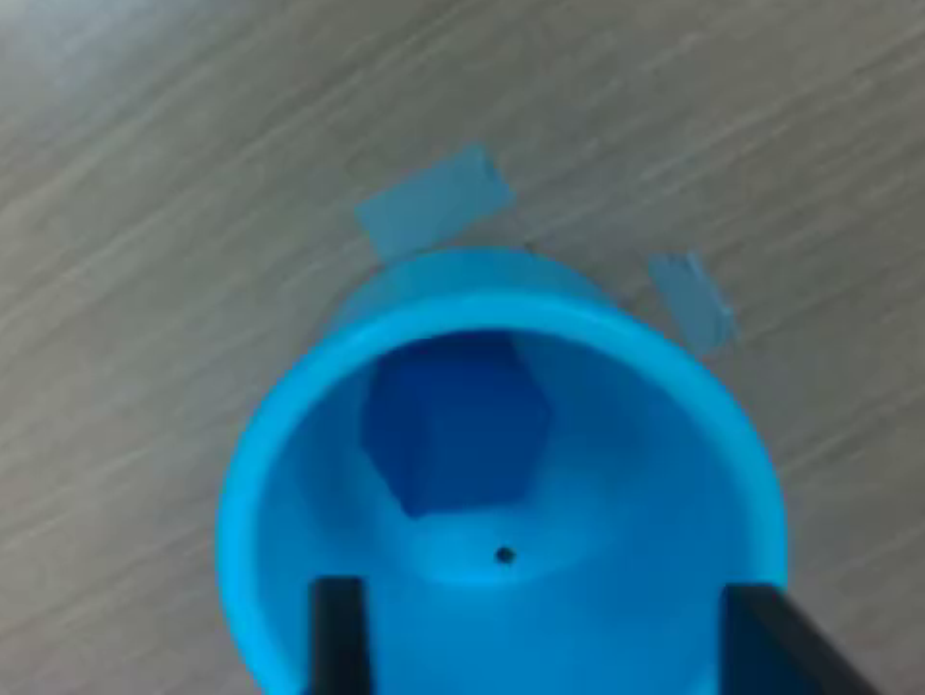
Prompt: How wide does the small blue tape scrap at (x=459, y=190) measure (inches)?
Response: The small blue tape scrap at (x=459, y=190) has a width of 0.7 inches.

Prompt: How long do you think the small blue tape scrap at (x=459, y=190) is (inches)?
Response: At full length, the small blue tape scrap at (x=459, y=190) measures close to 1.3 inches.

